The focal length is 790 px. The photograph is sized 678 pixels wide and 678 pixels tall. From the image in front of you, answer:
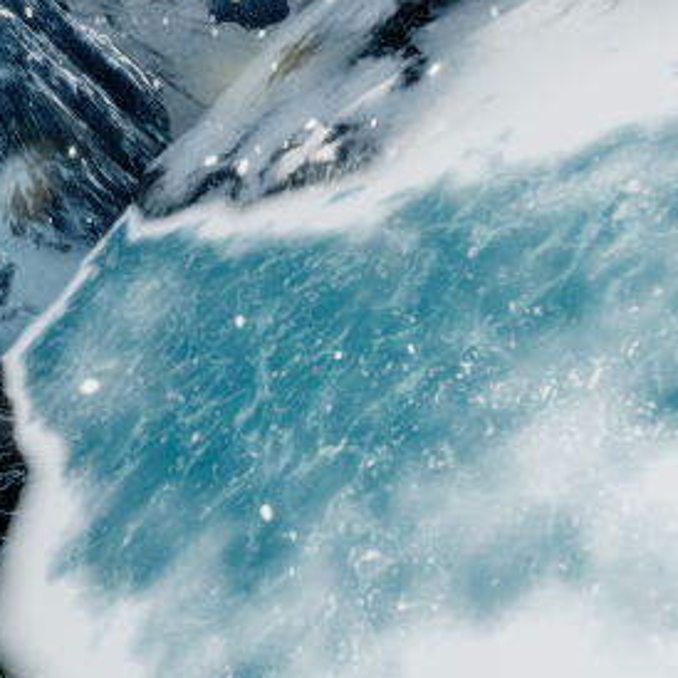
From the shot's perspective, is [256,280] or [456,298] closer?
[456,298]

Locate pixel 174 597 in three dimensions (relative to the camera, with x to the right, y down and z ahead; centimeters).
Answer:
(-100, 149, 485)

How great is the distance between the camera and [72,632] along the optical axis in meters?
4.97

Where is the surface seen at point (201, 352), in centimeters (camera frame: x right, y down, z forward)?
(-129, 10, 728)

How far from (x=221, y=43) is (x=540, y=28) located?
28.1 feet

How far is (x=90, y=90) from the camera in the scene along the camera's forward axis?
13.1 meters

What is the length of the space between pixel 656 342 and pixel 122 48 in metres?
13.4

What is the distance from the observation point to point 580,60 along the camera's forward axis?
22.4 feet

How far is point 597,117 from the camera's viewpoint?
6.11m

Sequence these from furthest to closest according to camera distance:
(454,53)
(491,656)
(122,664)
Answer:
(454,53), (122,664), (491,656)

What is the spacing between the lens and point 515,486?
13.9 ft

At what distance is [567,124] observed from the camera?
6.25 m

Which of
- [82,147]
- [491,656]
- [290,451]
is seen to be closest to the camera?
[491,656]

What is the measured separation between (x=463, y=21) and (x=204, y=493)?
6.04 meters

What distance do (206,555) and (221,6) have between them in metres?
12.8

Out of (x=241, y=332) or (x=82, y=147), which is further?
(x=82, y=147)

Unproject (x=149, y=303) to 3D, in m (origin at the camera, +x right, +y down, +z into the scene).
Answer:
(-2.21, -0.43, 8.99)

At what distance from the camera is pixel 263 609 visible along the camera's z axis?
4.48 metres

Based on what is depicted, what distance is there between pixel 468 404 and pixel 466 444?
0.30 m

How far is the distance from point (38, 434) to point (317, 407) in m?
3.28

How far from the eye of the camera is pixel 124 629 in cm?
479

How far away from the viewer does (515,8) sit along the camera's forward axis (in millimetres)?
8295

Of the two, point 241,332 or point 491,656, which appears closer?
point 491,656
